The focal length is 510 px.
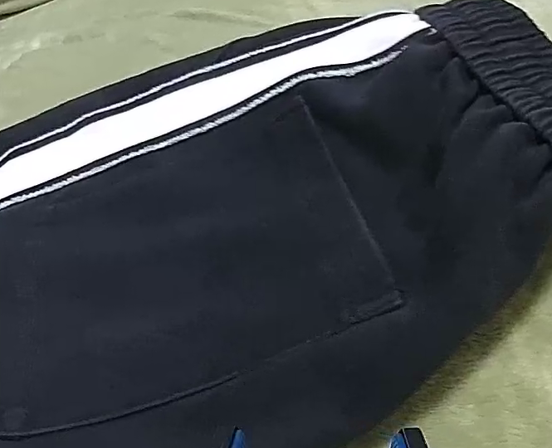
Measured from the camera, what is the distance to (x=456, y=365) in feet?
0.580

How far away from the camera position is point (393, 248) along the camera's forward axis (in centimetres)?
19.6

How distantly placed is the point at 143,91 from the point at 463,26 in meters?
0.191

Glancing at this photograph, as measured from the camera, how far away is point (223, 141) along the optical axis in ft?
0.879

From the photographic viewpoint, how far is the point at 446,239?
7.36 inches

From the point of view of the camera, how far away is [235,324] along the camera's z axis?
190mm

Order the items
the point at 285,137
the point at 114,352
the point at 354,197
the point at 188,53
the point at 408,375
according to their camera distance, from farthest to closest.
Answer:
1. the point at 188,53
2. the point at 285,137
3. the point at 354,197
4. the point at 114,352
5. the point at 408,375

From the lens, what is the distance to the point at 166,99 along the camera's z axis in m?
0.299

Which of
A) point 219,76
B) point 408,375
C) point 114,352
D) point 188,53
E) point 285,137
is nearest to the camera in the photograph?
point 408,375

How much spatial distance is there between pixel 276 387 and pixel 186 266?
72mm

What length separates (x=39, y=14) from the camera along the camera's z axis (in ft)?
2.023

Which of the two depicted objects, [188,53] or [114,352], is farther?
[188,53]

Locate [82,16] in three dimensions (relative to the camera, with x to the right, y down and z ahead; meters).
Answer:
(-0.227, -0.252, 0.541)

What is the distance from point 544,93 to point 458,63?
46 mm

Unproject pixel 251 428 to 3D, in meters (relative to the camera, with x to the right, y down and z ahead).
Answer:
(-0.009, 0.068, 0.162)

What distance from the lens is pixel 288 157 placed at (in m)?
0.250

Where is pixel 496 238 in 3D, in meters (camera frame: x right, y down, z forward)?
(0.079, 0.003, 0.172)

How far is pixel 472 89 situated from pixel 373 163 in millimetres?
58

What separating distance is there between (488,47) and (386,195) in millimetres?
92

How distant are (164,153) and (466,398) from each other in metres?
0.195

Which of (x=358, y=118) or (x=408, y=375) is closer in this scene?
(x=408, y=375)

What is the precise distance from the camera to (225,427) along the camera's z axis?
16.4 centimetres

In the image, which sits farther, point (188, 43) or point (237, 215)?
point (188, 43)
